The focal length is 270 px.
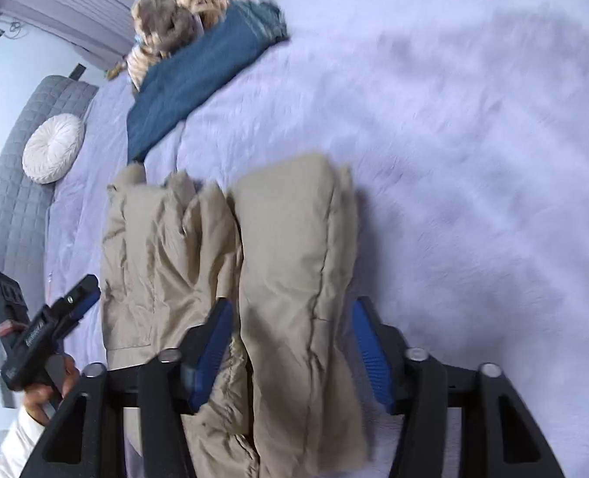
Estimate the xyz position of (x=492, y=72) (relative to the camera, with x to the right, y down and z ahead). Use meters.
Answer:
(0.199, -0.164, 0.171)

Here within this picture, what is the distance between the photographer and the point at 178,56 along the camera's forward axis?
447 mm

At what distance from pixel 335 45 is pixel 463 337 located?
1.213 feet

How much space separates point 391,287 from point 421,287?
0.023 metres

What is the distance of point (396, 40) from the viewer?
241 millimetres

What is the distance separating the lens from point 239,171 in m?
0.312

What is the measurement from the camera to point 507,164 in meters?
0.157

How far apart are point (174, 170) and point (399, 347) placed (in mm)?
414

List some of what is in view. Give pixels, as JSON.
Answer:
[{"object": "grey headboard", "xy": [15, 209]}]

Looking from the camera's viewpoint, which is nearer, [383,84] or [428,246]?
[428,246]

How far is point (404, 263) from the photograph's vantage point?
186 mm

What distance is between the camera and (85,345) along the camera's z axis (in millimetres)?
427

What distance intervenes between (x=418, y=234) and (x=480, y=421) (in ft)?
0.499

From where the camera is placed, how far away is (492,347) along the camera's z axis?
0.144 m

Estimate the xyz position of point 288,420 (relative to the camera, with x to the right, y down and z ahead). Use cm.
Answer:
(-0.3, 9.8, 12.0)

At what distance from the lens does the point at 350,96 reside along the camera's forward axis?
250mm

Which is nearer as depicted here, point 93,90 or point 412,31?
point 412,31

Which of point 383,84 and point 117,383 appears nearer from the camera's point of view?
point 117,383
